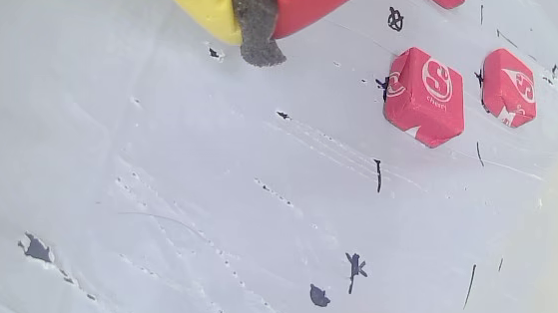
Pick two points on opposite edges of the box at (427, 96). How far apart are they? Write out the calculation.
True size ≈ 6.1 cm
Edge pixels: (407, 131), (446, 66)
Size in the image = √((446 − 407)² + (131 − 66)²) = 76 px
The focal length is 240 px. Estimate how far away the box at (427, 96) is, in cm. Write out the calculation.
Distance = focal length × true size / size in the image = 240 × 6.1 / 76 = 19.3 cm
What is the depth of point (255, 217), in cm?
13.8
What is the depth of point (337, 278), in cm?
14.9
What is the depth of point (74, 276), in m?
0.10
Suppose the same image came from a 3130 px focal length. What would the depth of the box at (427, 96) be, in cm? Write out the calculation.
Distance = focal length × true size / size in the image = 3130 × 6.1 / 76 = 251.2 cm
